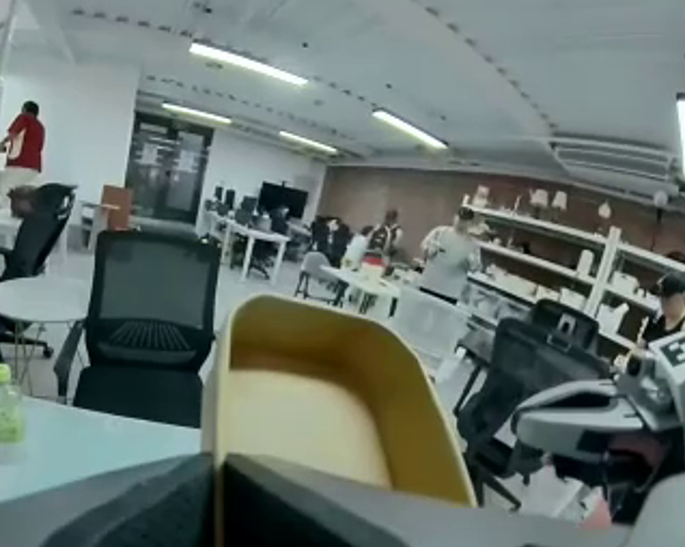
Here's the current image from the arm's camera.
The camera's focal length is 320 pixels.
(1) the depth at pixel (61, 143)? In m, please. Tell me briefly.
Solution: Looks like 3.04 meters.
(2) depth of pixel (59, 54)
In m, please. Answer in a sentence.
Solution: It's 2.71 meters away.
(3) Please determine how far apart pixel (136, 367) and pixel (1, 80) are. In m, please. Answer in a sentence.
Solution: They're about 1.18 meters apart.
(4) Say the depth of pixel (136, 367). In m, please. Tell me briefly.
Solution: 1.03 meters from the camera.
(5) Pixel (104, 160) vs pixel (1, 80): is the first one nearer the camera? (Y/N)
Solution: N.
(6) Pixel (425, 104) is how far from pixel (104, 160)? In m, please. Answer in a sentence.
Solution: I get 4.24 meters.
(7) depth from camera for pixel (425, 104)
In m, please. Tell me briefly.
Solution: Somewhere near 3.99 meters.
